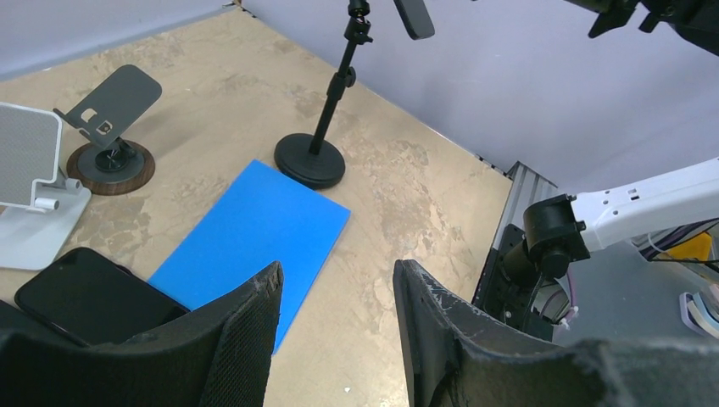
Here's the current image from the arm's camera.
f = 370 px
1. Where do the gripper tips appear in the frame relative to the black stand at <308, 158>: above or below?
Below
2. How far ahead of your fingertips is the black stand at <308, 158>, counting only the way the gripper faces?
352mm
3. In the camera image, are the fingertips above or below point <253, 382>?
Above
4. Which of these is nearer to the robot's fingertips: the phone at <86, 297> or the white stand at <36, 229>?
The phone
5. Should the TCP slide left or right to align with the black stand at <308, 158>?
Left
